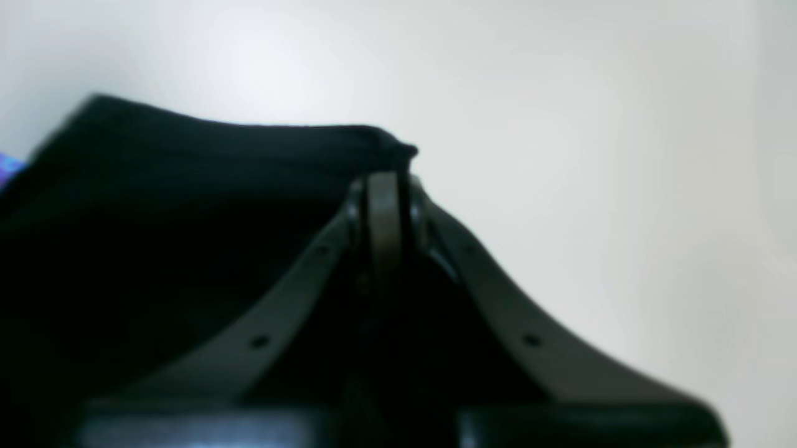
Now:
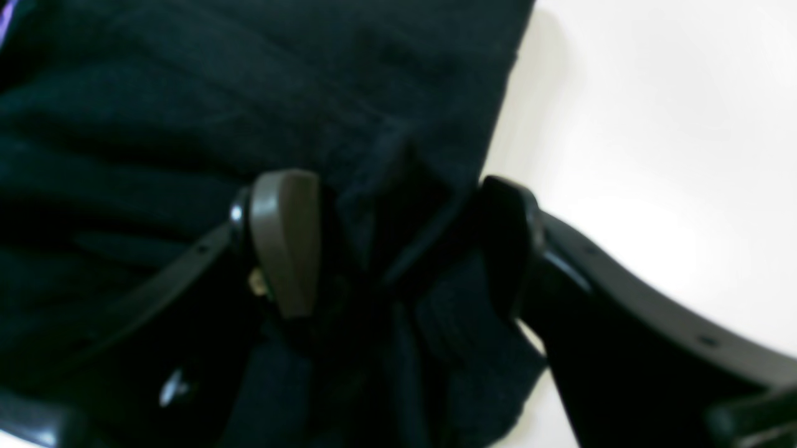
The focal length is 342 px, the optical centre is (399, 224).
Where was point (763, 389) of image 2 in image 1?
on the gripper
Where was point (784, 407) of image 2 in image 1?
on the gripper
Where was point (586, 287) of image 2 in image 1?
on the gripper
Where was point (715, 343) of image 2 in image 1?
on the gripper
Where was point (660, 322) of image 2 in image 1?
on the gripper
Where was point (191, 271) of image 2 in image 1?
on the gripper
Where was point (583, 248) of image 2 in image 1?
on the gripper
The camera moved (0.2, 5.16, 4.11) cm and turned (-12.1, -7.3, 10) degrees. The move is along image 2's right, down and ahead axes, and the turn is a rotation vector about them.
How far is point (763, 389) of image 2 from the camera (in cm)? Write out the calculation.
Same point in image 1: it moves with the camera, so can't triangulate
Depth by eye ≈ 4.2 cm
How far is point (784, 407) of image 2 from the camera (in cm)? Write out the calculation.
Same point in image 1: it moves with the camera, so can't triangulate
Depth by eye ≈ 4.0 cm
